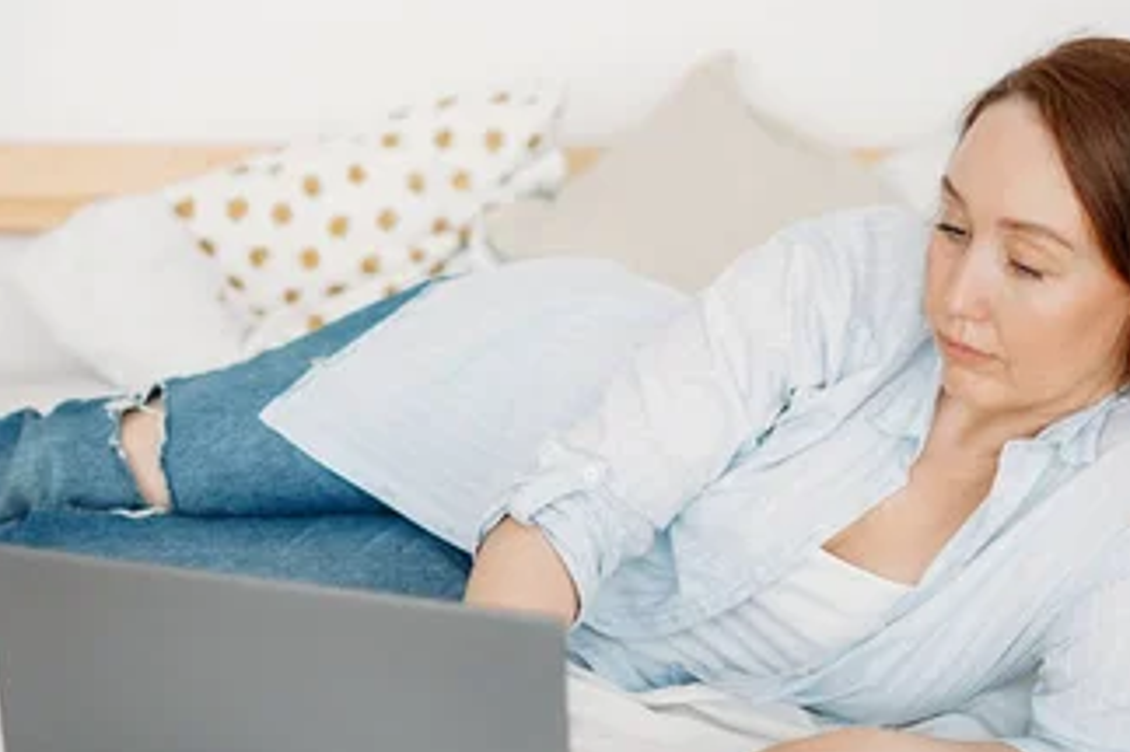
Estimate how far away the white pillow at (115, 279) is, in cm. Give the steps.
Edges: (90, 204), (202, 371)
True size: about 25.0 cm
Size in pixels = sqrt((202 - 90)^2 + (371 - 204)^2) = 201 px
Focal length: about 2270 px
Depth = focal length * true size / size in pixels = 2270 * 25.0 / 201 = 282.3 cm
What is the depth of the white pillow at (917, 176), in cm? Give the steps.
Edges: (947, 128), (921, 212)
True size: about 11.5 cm
Size in pixels = sqrt((947 - 921)^2 + (212 - 128)^2) = 88 px
Depth = focal length * true size / size in pixels = 2270 * 11.5 / 88 = 296.6 cm
